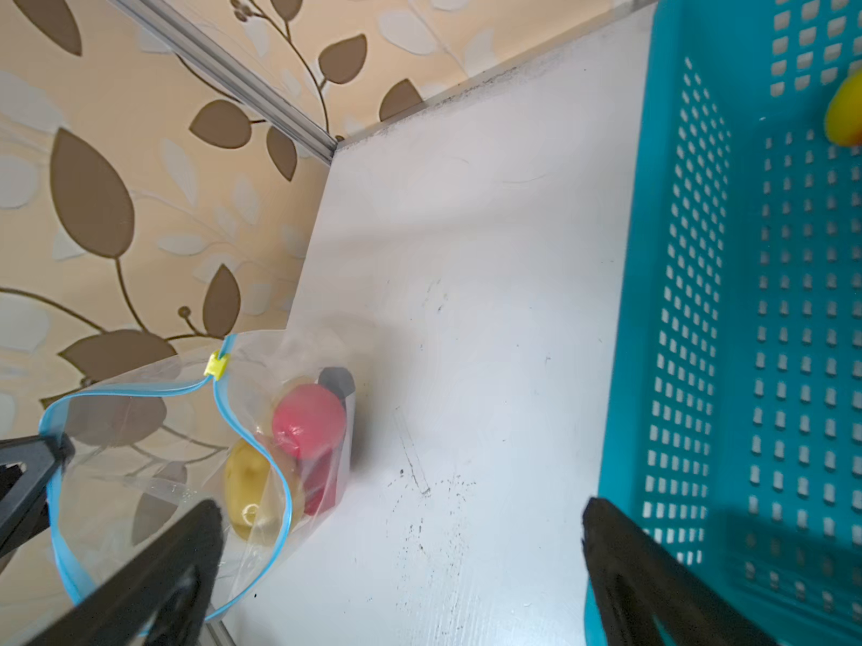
Laterally, the red fruit at (310, 418) lies away from the gripper tips by 3.1 inches to the left.
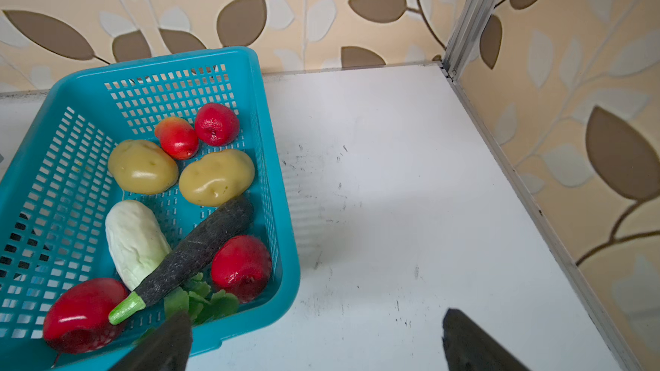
Laterally, the white vegetable lies away from the gripper tips by 7.1 inches to the left.
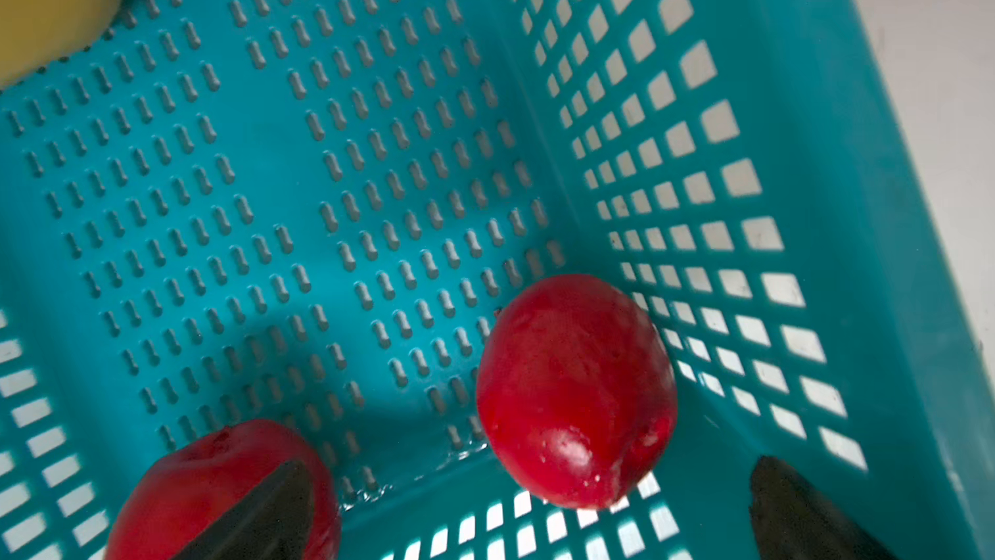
Laterally, the red fruit at (576, 379) lies away from the gripper tips by 0.5 inches to the right.
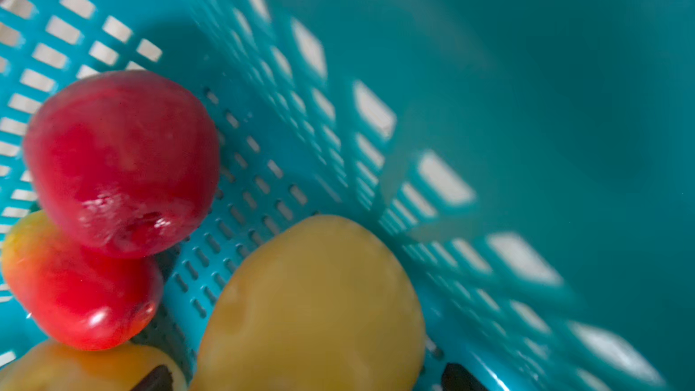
Laterally, the red round toy fruit at (119, 142) lies away from the gripper tips by 2.1 inches to the left.
